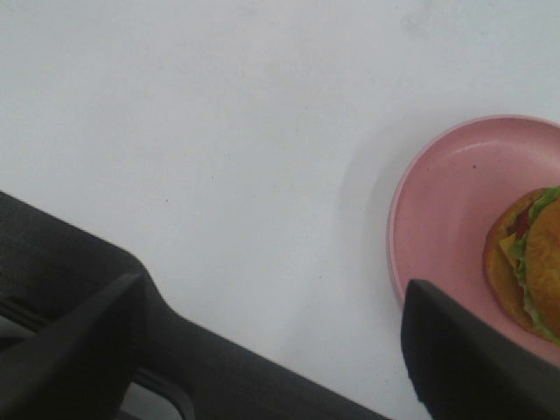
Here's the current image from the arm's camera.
lateral move to align with the burger - Right: 6.0in
the burger along-axis distance ahead of gripper - 4.9in
the round pink plate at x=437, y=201 distance (gripper tips) - 9.7in
